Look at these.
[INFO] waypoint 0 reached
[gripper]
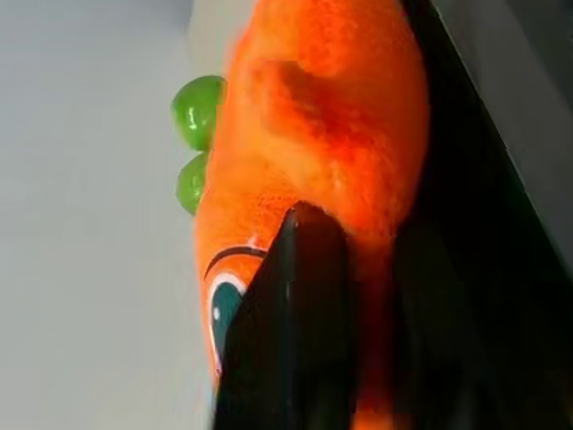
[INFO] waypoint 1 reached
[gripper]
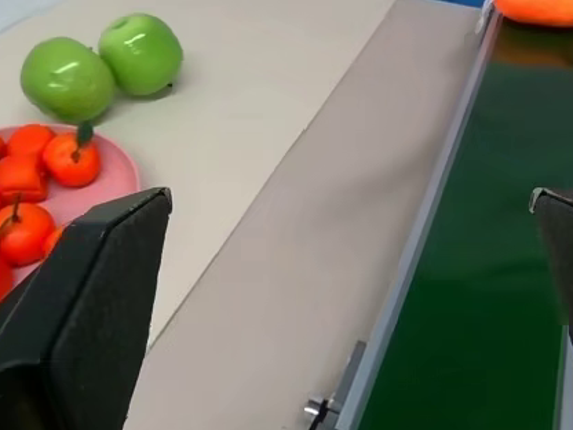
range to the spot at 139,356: 8.8 cm
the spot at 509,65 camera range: 44.0 cm
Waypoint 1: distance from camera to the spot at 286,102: 51.9 cm
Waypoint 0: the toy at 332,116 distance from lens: 8.0 cm
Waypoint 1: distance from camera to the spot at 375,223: 40.6 cm
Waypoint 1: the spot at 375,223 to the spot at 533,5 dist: 27.6 cm
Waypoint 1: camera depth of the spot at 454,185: 33.3 cm
